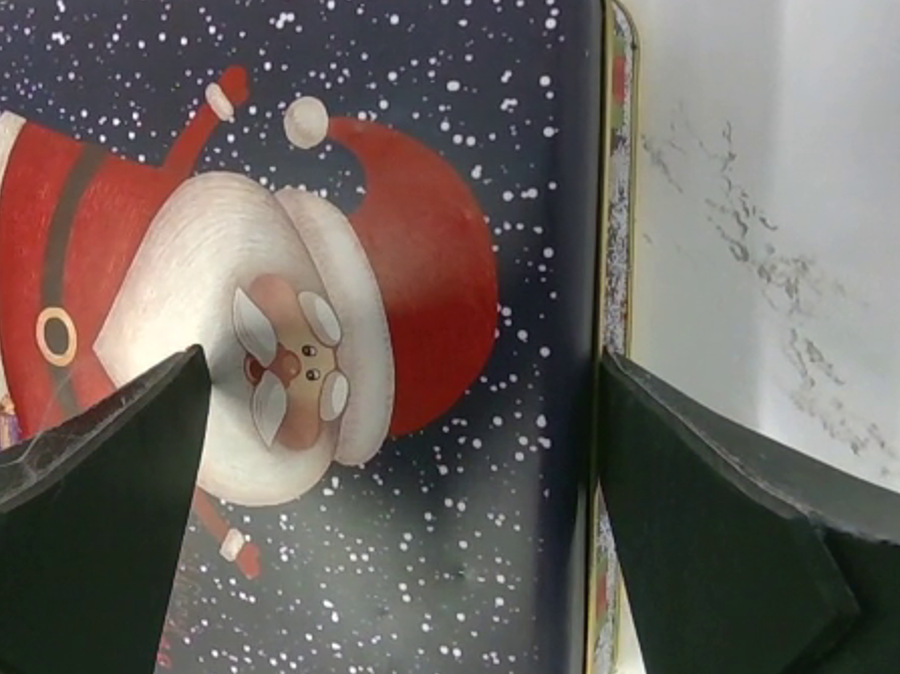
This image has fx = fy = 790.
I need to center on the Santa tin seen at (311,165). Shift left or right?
Left
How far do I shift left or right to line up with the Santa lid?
0.4 cm right
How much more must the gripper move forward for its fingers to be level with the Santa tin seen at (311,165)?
2.1 cm
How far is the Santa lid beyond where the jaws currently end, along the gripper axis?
0.8 cm
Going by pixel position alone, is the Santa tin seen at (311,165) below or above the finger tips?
Above
